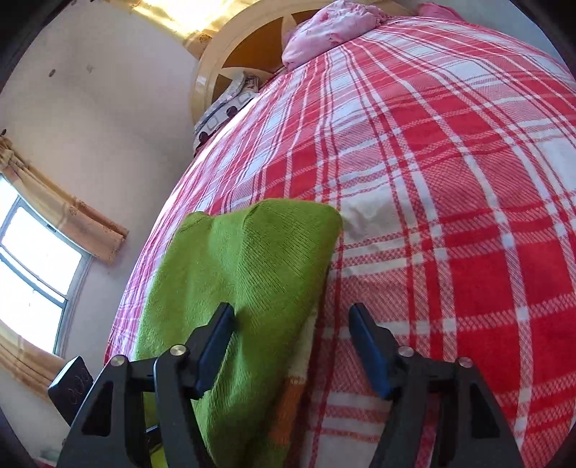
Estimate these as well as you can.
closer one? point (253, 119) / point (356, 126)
point (356, 126)
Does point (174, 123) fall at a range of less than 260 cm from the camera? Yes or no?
yes
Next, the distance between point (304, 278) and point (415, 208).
8.1 cm
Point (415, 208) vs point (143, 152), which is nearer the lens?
point (415, 208)
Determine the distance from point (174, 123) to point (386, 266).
219.7 cm
